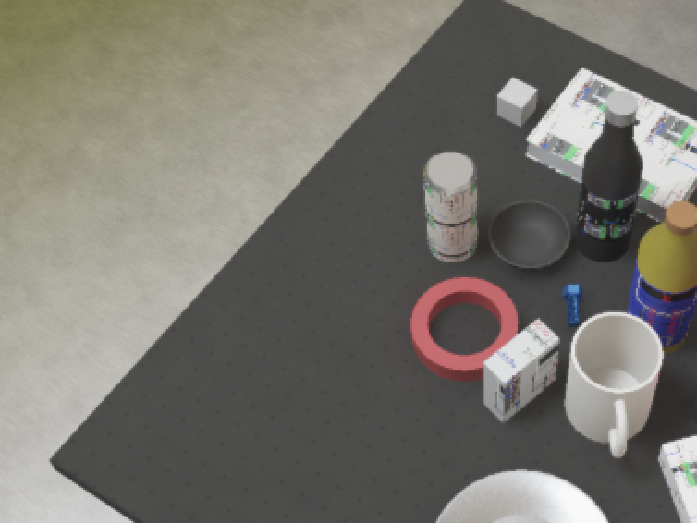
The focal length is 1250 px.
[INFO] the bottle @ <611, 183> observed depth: 1.20 metres
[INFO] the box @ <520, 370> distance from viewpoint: 1.16 metres
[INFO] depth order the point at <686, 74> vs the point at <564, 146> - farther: the point at <686, 74>
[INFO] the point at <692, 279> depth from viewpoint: 1.14 metres
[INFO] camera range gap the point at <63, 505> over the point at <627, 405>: 0.76 metres
